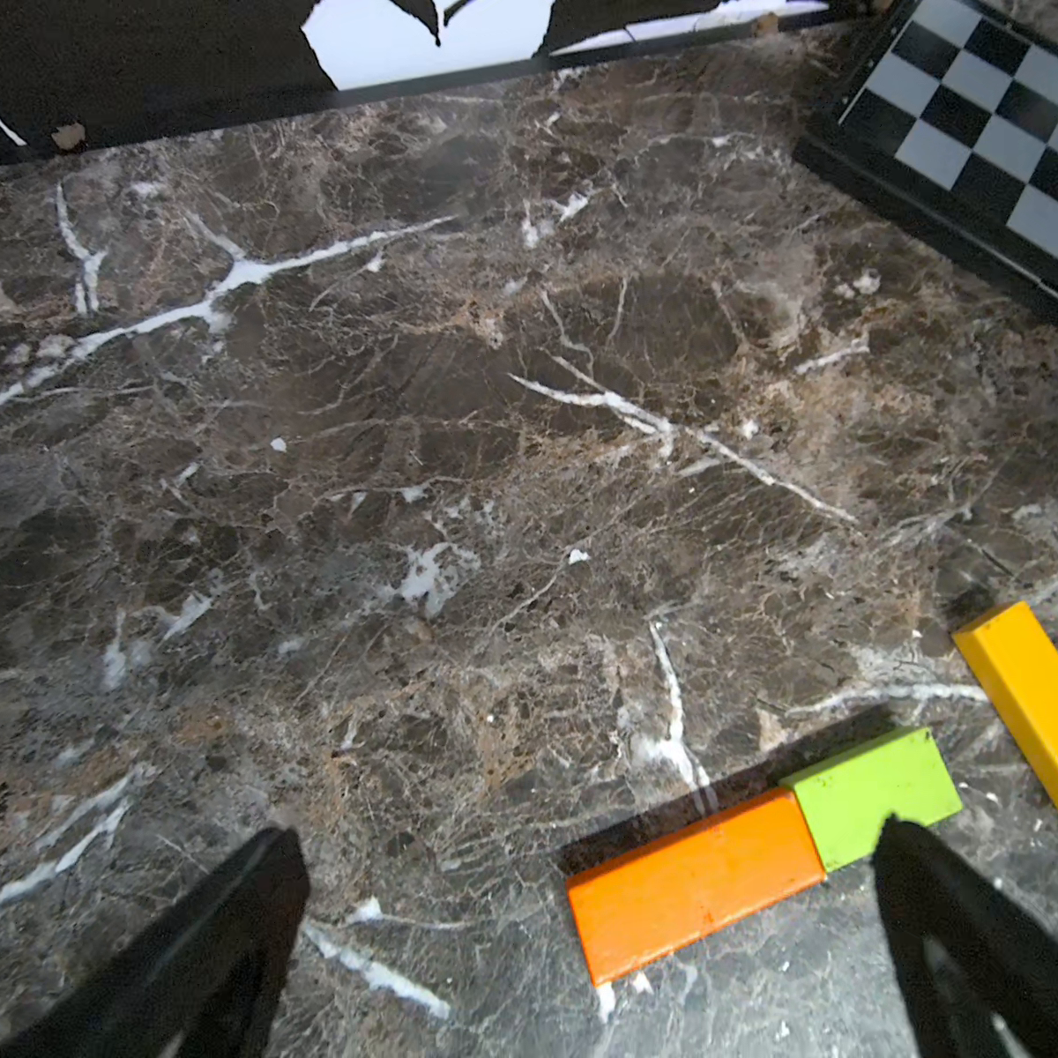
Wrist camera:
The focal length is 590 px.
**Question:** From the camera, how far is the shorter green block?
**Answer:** 22.3 cm.

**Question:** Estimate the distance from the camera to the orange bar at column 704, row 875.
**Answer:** 20.8 cm.

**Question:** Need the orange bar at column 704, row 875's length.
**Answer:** 8.8 cm.

